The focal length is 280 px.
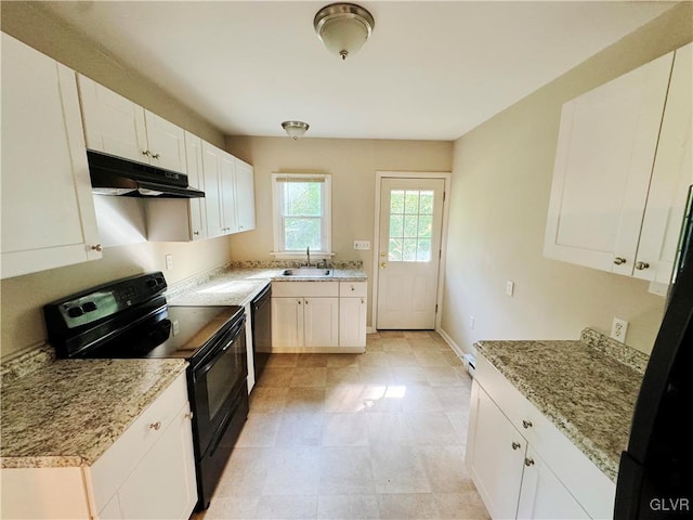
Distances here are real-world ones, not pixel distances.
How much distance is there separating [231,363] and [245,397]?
1.50 ft

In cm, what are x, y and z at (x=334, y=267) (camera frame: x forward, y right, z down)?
(371, -16, 9)

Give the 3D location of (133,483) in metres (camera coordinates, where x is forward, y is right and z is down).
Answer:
(1.01, -0.76, 0.80)

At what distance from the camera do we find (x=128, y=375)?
118cm

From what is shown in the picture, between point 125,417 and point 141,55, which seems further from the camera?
point 141,55

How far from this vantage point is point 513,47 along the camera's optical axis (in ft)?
4.93

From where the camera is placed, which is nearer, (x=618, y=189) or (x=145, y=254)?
(x=618, y=189)

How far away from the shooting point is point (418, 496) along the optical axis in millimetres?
1652

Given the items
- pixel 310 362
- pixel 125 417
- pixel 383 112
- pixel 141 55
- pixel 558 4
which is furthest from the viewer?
pixel 310 362

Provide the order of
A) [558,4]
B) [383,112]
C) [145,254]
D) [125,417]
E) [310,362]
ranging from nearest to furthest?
1. [125,417]
2. [558,4]
3. [145,254]
4. [383,112]
5. [310,362]

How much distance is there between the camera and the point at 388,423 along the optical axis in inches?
87.6

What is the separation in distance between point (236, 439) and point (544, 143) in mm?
3025

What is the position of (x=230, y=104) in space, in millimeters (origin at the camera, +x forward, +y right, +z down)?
(2379, -978, -1306)

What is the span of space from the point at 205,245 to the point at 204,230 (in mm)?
828

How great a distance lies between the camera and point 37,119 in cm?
97

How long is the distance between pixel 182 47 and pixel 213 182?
1.06 m

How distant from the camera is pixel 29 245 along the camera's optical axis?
3.14 ft

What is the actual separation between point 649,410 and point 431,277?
3311mm

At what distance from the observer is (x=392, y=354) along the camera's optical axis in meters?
3.29

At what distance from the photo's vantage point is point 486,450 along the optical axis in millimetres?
1480

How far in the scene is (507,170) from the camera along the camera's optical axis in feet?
7.97

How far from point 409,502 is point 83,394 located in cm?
170

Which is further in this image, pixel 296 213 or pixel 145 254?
pixel 296 213
